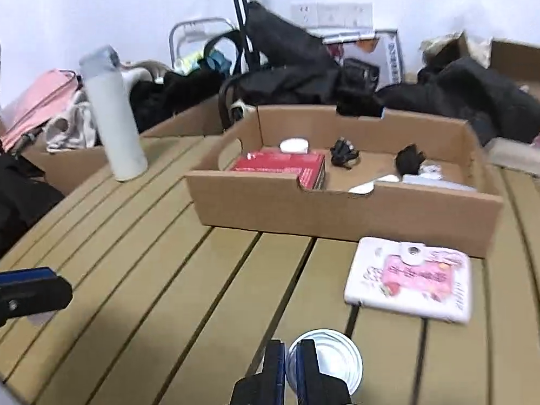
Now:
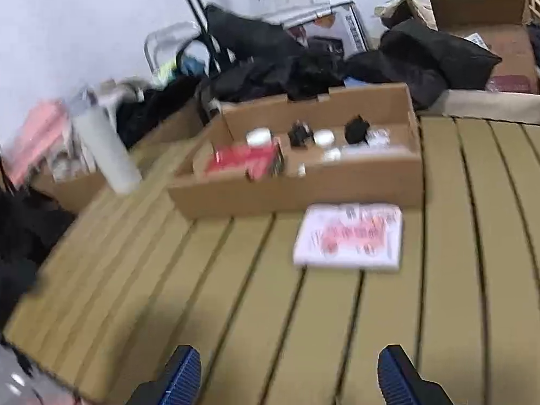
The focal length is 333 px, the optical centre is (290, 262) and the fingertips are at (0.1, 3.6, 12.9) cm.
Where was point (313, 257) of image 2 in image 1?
[370, 294]
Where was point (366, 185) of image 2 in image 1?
[434, 222]
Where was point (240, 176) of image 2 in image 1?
[288, 179]
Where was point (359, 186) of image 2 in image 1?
[425, 221]
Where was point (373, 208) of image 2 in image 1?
[438, 251]
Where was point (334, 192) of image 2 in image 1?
[393, 223]
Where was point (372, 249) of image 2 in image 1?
[440, 297]
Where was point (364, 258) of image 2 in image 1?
[431, 306]
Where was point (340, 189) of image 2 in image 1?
[401, 221]
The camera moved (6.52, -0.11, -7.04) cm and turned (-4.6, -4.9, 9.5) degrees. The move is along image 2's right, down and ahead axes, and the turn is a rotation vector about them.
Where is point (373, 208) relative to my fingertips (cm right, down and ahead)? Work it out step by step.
In image 1: (438, 251)
Lens distortion: too large to triangulate
Depth ~ 33.3 cm
Right of the camera ~ 8.5 cm
Down from the camera ~ -5.5 cm
From the fingertips = (right, down, depth) - fingertips = (8.5, -5.5, 33.3) - (0.1, 3.6, 12.9) = (8.4, -9.1, 20.4) cm
Is that point where the fingertips would close? no
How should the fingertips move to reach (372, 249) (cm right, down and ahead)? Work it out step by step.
In image 1: (440, 297)
Lens distortion: too large to triangulate
Depth ~ 30.5 cm
Right of the camera = (x - centre x) * depth / focal length = (372 - 290) * 30.5 / 333 = 7.5 cm
Down from the camera = (y - centre y) * depth / focal length = (249 - 262) * 30.5 / 333 = -1.2 cm
From the fingertips = (right, down, depth) - fingertips = (7.5, -1.2, 30.5) - (0.1, 3.6, 12.9) = (7.4, -4.8, 17.6) cm
Is that point where the fingertips would close? no
